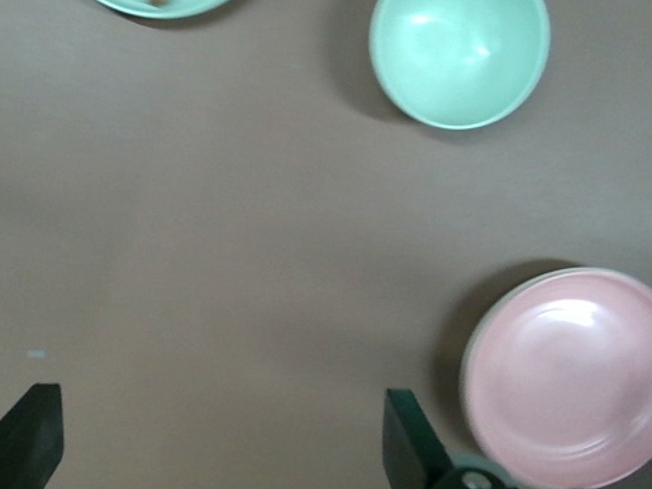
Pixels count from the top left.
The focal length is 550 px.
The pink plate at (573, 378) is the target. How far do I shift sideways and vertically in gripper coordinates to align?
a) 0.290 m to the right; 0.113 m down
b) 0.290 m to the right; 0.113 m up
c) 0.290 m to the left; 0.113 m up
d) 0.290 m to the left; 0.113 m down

a)

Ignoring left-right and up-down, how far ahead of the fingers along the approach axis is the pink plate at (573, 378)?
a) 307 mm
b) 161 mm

a)

